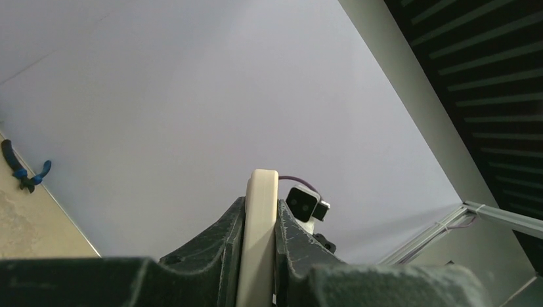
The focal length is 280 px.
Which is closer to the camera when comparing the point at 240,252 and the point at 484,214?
the point at 240,252

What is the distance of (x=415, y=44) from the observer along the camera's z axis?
2579 mm

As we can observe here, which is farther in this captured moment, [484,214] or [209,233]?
[484,214]

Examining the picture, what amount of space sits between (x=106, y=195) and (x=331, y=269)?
34.88 inches

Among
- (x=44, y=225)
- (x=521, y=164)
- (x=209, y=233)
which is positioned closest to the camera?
(x=209, y=233)

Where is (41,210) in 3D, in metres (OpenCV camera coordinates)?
(-0.533, 0.133, 0.653)

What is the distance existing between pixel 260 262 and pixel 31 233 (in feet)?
2.353

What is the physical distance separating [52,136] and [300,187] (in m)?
0.736

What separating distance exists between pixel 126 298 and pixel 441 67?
300.7cm

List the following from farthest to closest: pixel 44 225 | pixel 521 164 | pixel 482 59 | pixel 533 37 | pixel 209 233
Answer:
pixel 521 164, pixel 482 59, pixel 533 37, pixel 44 225, pixel 209 233

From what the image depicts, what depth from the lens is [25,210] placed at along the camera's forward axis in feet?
2.030

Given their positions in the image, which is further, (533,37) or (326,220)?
(533,37)

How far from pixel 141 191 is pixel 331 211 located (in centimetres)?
54.9

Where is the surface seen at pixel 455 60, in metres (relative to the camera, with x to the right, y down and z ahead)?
(1.560, -0.788, 2.349)

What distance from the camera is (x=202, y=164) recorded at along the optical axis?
0.802m

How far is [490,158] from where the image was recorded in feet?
8.415

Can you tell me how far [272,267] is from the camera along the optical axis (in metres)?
0.100

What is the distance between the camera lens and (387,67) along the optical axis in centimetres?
256.6

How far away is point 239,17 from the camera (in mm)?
797

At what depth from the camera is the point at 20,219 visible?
59.4 cm

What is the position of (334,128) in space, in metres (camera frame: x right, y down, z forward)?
(0.187, -0.072, 0.832)

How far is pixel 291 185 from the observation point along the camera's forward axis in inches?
32.41

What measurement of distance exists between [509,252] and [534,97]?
1603 millimetres
